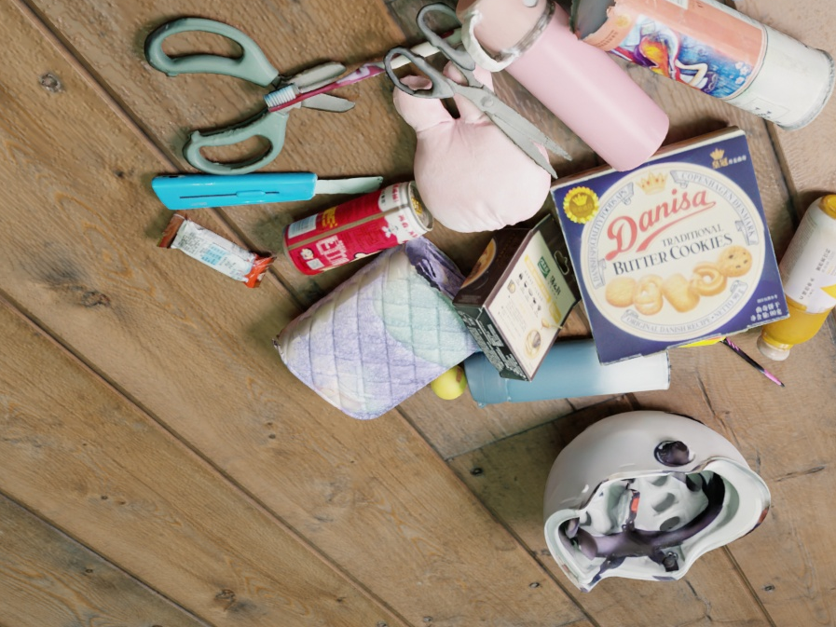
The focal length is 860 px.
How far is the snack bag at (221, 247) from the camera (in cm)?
82.0
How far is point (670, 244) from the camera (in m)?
0.772
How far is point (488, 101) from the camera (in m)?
0.693
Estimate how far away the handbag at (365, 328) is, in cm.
87.0
